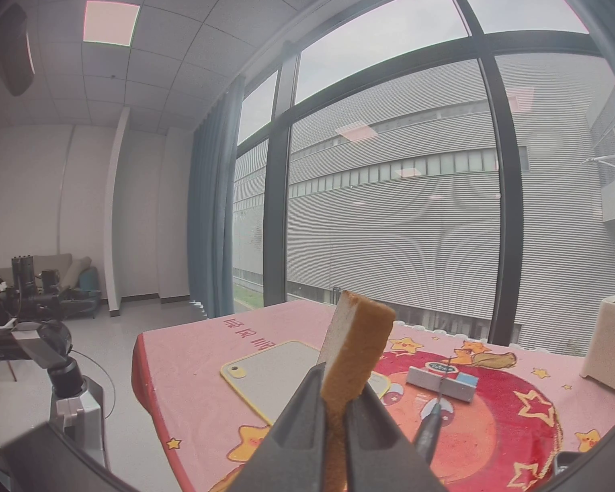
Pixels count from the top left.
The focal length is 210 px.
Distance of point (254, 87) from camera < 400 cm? yes
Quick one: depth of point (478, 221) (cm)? 67.8 cm
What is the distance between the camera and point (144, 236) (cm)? 290.2 cm
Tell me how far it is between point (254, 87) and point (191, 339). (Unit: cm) 253.5 cm
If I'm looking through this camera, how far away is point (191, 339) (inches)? 17.4 in
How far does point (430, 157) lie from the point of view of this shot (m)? 0.819 m
